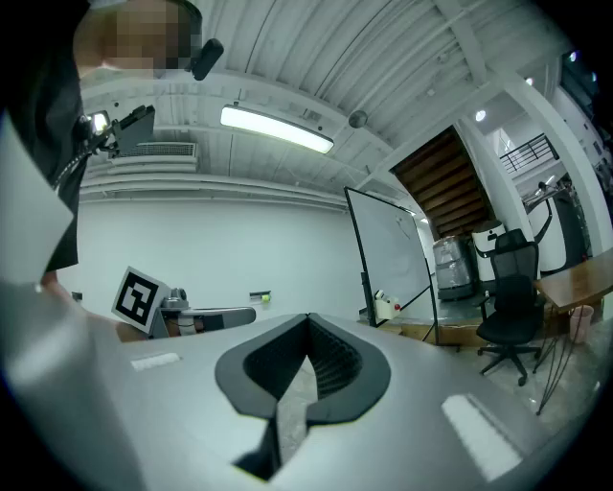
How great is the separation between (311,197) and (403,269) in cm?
197.3

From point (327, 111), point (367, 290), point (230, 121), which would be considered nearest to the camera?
point (367, 290)

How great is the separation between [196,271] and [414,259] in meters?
2.572

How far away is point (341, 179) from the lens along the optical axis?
261.4 cm

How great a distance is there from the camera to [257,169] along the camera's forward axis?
6.736 feet

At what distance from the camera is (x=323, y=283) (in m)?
2.486

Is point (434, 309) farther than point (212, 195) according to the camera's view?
No

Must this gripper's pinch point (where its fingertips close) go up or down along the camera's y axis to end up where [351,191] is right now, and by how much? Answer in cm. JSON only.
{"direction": "up", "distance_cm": 42.5}

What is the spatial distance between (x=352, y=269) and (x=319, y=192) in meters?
1.693

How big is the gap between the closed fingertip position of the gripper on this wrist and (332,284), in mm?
2598

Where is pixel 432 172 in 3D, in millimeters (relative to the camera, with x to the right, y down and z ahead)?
(2185, -1270, 1916)

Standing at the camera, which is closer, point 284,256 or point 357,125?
point 357,125

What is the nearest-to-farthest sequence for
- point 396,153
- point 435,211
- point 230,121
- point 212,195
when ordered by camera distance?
point 230,121, point 396,153, point 212,195, point 435,211

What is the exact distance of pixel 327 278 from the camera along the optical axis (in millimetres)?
2552

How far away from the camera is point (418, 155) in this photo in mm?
1732

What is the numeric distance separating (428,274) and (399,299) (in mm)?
825

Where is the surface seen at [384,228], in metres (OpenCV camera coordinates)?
(0.591, -0.122, 1.037)

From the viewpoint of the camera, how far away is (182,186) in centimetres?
156.1

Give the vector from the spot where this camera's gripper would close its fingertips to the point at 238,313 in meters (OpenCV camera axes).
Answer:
(-0.084, 0.037, 0.062)

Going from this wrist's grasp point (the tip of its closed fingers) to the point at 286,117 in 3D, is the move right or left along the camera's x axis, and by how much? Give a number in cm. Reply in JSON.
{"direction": "left", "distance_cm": 23.3}

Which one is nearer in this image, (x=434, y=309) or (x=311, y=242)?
(x=434, y=309)

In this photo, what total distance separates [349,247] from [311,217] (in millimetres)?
1048

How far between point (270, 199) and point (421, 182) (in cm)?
275.3

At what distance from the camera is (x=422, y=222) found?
4.241 m

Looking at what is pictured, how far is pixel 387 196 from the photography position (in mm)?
2941

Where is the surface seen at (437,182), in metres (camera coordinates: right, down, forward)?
(2.353, -1.125, 1.995)

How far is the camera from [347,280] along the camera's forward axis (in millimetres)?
2764
